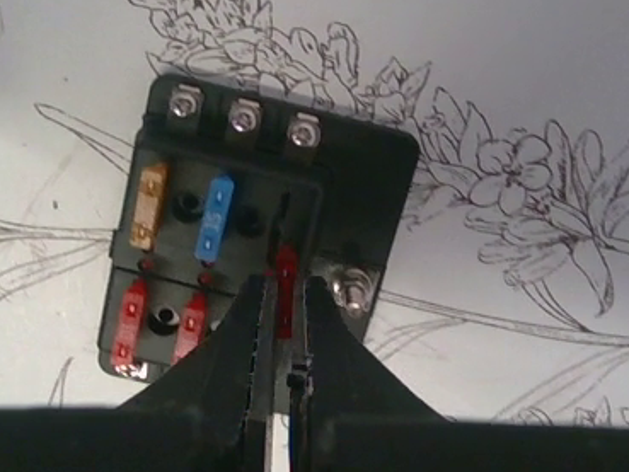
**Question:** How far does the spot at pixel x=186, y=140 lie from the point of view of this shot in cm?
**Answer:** About 16.4 cm

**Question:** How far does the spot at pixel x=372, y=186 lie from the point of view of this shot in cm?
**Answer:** About 17.2 cm

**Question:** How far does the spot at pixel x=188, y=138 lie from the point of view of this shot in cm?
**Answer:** About 16.5 cm

